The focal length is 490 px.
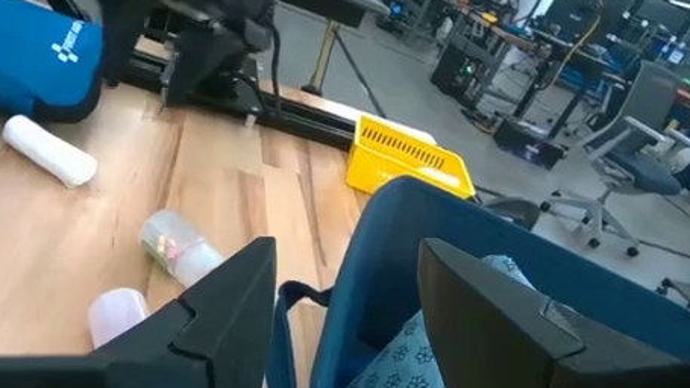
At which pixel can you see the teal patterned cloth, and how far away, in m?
(414,364), 0.245 m

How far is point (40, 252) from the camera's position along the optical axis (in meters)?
0.32

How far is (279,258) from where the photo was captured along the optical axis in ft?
1.39

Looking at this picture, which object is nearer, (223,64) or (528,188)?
(223,64)

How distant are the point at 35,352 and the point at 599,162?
11.266ft

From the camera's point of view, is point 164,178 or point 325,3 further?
point 325,3

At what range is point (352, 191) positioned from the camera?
582 millimetres

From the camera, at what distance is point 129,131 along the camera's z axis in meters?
0.48

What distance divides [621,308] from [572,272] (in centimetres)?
4.1

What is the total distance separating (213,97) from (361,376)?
417 mm

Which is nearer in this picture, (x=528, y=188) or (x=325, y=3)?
(x=325, y=3)

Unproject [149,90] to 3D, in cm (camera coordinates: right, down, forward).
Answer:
(-23.4, -12.4, 56.8)

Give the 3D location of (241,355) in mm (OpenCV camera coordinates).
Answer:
(-15, 23, 71)

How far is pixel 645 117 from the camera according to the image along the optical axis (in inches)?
120.02

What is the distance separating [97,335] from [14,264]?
0.273 ft

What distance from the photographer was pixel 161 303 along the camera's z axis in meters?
0.33

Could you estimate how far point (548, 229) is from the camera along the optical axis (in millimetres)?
3185

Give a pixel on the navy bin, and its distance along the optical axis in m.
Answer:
[396, 241], 0.346 m

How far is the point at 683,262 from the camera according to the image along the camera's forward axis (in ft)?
11.76
